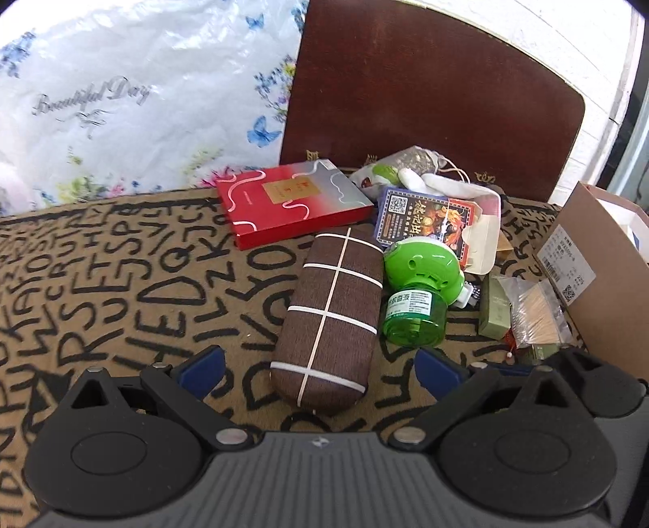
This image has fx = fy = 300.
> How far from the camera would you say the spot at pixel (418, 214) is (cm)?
26.2 centimeters
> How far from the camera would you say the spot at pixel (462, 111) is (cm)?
32.1 centimeters
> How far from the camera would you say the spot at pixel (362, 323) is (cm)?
19.0 centimeters
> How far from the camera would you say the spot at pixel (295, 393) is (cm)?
16.2 centimeters
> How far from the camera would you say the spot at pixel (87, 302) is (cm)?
19.9 centimeters
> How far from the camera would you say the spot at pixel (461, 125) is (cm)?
33.7 centimeters
